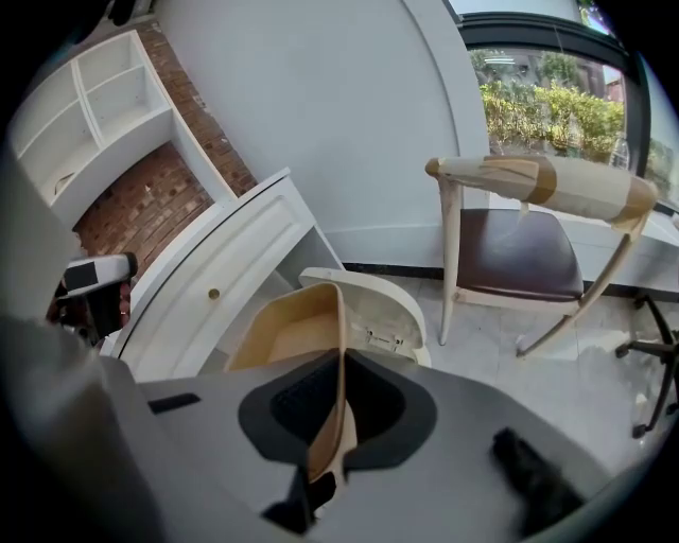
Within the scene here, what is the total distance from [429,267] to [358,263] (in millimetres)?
447

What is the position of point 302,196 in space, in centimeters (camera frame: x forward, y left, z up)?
(82.9, 22.3, 41.2)

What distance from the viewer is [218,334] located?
0.25m

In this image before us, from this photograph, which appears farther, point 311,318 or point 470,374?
point 470,374

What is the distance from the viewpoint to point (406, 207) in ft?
1.98

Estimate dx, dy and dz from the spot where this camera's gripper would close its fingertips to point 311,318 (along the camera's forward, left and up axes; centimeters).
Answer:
(8.0, 3.1, -0.5)

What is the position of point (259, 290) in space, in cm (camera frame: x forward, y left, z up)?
(95.1, 53.5, -12.5)

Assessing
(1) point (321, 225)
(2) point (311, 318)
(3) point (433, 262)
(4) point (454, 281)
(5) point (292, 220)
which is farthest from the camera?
(1) point (321, 225)

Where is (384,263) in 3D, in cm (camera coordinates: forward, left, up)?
(93.5, -24.8, 4.2)

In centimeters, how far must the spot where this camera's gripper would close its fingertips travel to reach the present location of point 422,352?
26.8

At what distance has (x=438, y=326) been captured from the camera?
0.64 m

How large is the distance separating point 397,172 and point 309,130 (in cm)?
39.3

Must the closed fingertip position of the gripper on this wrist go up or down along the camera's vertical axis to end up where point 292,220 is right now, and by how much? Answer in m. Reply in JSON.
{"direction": "up", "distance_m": 0.178}

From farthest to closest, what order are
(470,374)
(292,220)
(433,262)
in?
1. (433,262)
2. (470,374)
3. (292,220)

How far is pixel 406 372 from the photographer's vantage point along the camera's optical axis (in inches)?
2.70

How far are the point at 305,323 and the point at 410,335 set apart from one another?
8.03 inches

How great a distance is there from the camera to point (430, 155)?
0.41 m

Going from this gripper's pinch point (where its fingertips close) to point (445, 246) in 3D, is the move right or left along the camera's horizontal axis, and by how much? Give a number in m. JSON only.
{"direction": "right", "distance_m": 0.191}

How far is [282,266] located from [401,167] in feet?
2.48

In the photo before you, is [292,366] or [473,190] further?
[473,190]

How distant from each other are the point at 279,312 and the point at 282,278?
916mm

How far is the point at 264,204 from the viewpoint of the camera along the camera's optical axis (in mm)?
314

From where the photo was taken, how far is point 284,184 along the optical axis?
343 mm

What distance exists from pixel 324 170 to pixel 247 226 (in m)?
0.51

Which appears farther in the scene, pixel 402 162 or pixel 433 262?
pixel 433 262

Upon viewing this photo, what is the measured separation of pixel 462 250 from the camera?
369 mm

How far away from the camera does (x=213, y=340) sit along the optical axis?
24.5 cm
